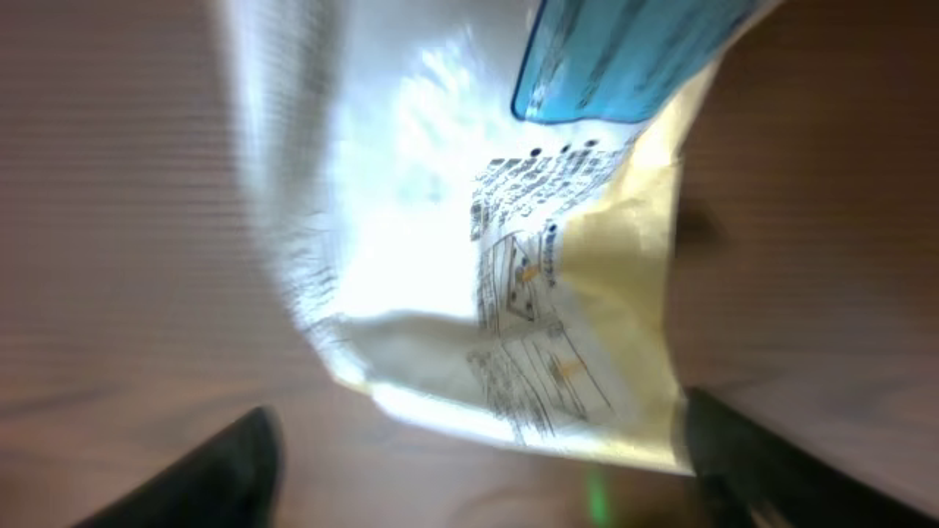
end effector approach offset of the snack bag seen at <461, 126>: 0.07 meters.
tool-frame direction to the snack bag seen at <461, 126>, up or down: Up.
